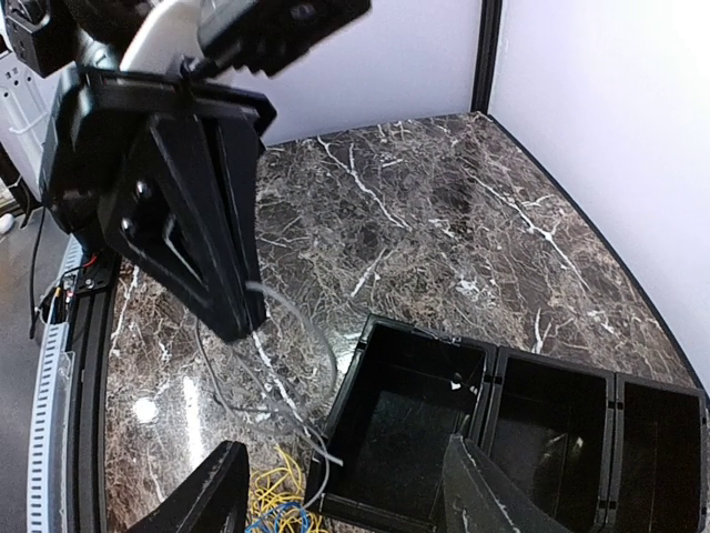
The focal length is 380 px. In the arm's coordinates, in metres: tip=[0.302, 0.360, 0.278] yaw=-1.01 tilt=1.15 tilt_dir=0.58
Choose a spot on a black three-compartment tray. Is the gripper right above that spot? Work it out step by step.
Black three-compartment tray: at (602, 446)
Going straight down, the gripper lands at: (356, 510)
Offset right in the picture: about 0.207 m
Offset up in the picture: about 0.021 m
Picture right, in the arm's axes = (cos(yaw), sin(yaw)) = (cos(-1.01), sin(-1.01)) = (0.532, -0.847)
Picture up, in the arm's axes = (-sin(yaw), cos(yaw)) = (0.847, 0.532)
Move = offset right * picture right + offset up * picture up = 0.207 * (0.532, -0.847) + 0.021 * (0.847, 0.532) = (0.128, -0.164) m
New position = tip + move = (0.302, 0.360) + (0.128, -0.164) = (0.430, 0.196) m
Distance to move = sqrt(0.128^2 + (-0.164)^2) = 0.208 m
Lined up (within 0.02 m)? 0.208 >= 0.02, so no
